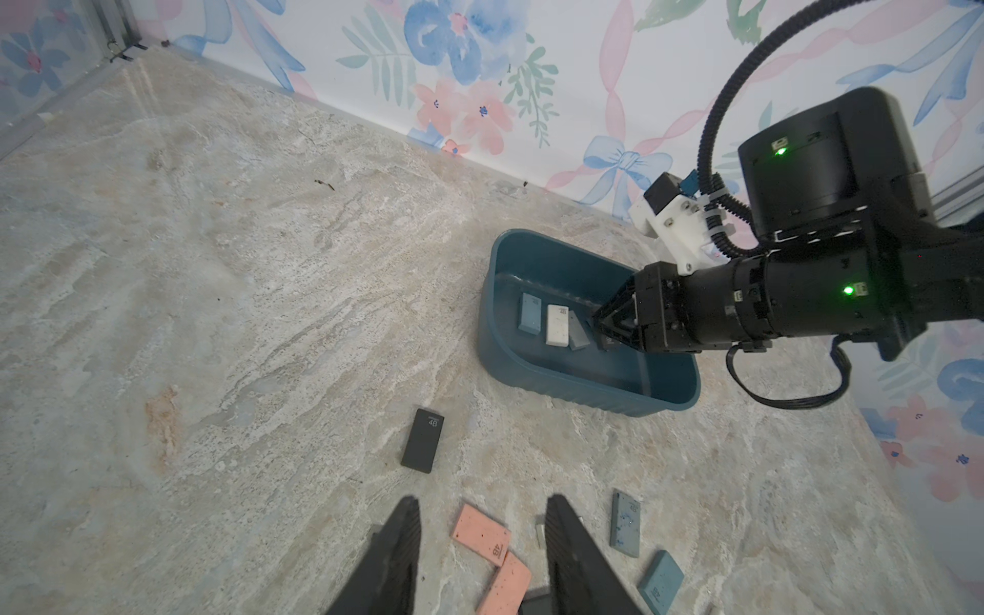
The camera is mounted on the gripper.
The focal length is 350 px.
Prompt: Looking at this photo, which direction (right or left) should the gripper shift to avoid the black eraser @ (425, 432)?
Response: right

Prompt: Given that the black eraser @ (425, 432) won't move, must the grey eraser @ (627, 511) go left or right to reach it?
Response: left

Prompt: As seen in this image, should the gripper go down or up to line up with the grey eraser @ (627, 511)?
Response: down

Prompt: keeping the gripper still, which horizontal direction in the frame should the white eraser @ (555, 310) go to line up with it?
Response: left

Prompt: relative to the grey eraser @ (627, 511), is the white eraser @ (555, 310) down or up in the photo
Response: up

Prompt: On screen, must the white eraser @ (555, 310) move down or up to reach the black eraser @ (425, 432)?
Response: down

